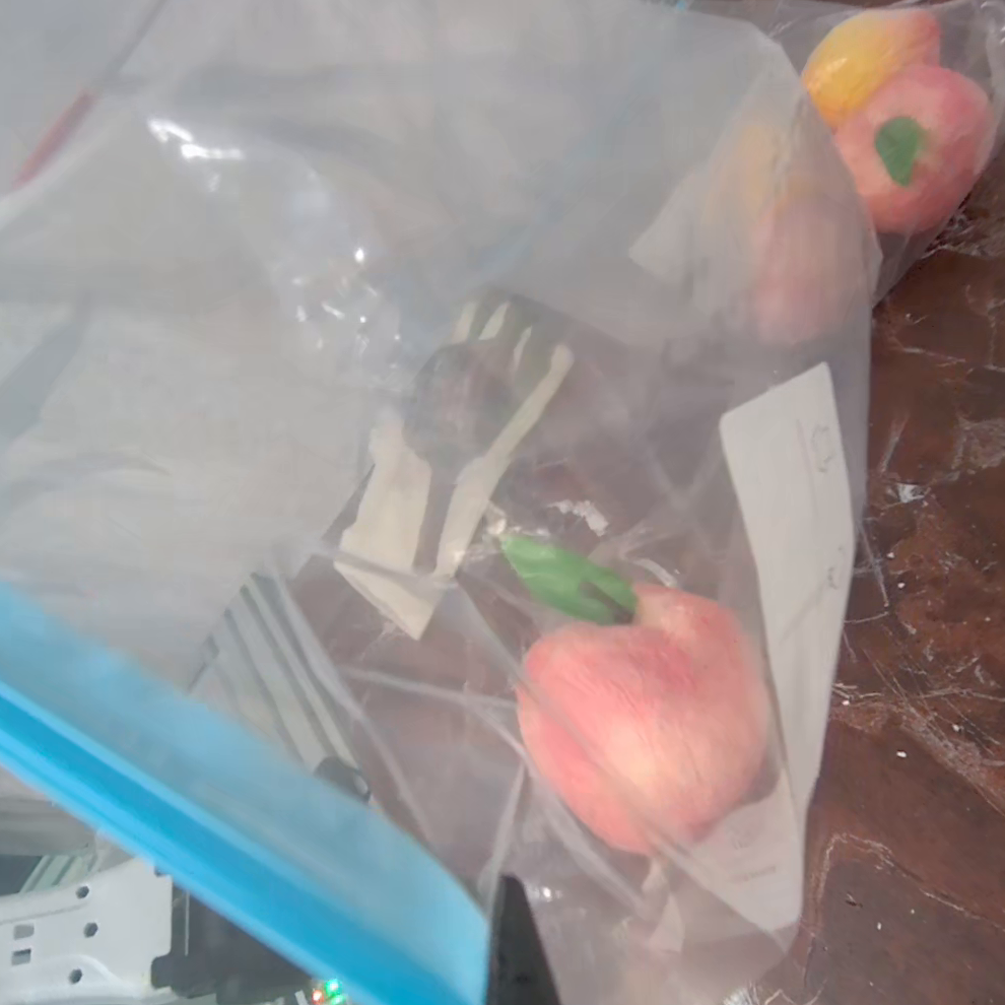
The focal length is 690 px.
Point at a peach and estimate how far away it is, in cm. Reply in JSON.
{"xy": [915, 142], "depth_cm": 34.8}
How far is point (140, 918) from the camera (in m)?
0.344
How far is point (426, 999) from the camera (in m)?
0.070
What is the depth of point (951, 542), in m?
0.339
